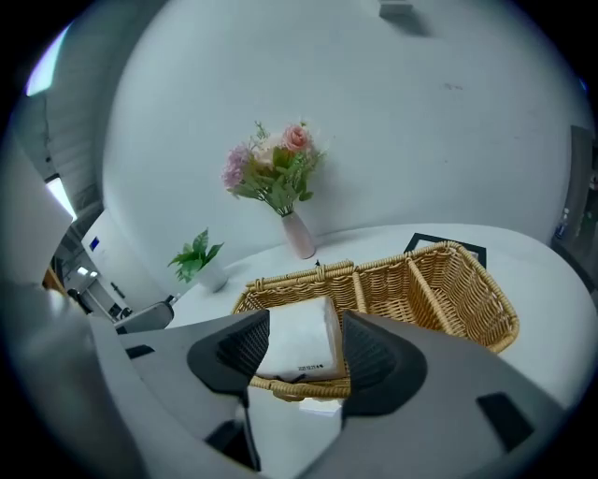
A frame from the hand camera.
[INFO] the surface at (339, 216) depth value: 16.5 inches
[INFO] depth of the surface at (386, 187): 13.4 inches
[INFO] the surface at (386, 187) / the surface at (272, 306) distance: 15.6 inches
